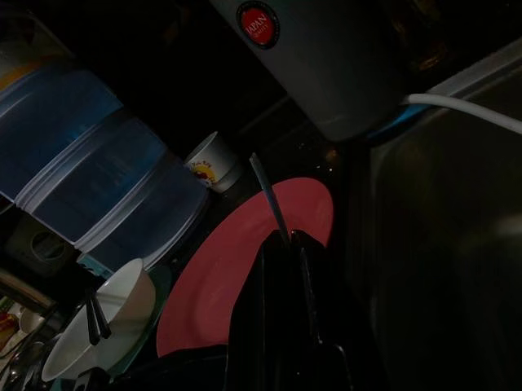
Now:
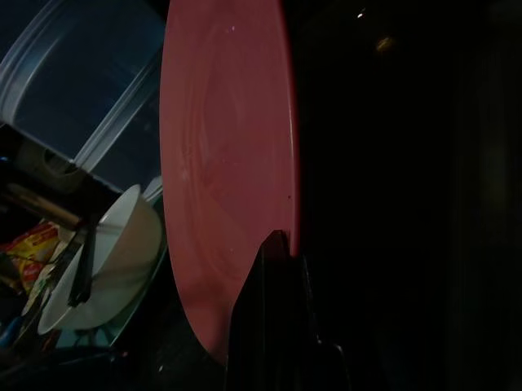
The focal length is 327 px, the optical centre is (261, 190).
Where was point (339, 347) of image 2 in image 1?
on the gripper
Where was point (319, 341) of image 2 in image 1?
on the gripper
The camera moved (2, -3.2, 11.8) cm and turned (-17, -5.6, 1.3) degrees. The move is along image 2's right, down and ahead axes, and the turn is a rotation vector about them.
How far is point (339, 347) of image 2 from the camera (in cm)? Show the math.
In image 1: it moves with the camera, so can't triangulate
Depth by eye ≈ 6.4 cm
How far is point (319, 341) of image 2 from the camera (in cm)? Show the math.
In image 1: it moves with the camera, so can't triangulate
Depth by eye ≈ 6.6 cm
